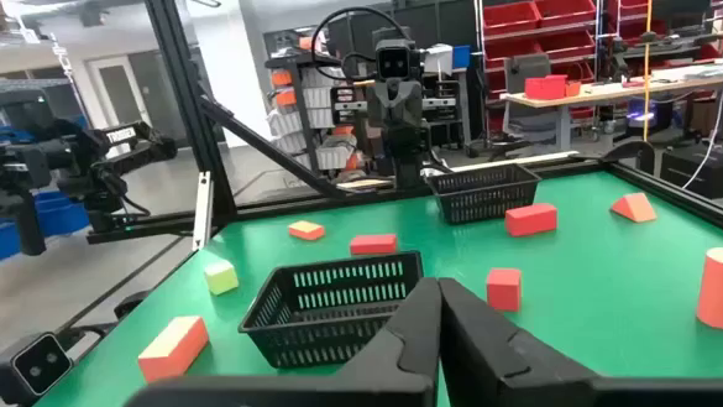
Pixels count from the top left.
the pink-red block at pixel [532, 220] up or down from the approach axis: down
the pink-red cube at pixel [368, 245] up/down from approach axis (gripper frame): 0.159 m down
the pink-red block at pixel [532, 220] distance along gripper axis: 0.398 m
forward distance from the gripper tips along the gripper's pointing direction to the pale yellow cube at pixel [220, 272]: 0.337 m
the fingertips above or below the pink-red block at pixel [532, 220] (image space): below
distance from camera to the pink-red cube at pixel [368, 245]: 0.540 m
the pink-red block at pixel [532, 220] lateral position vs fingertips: 0.162 m to the right
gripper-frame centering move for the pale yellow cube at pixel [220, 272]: 0.227 m to the left, 0.167 m down
